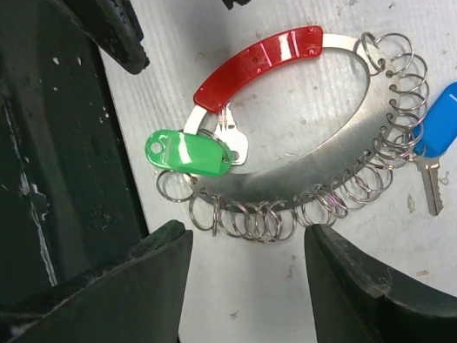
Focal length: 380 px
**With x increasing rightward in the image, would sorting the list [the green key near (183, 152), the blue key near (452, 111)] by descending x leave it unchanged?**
no

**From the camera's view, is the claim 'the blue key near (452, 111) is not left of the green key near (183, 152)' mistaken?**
no

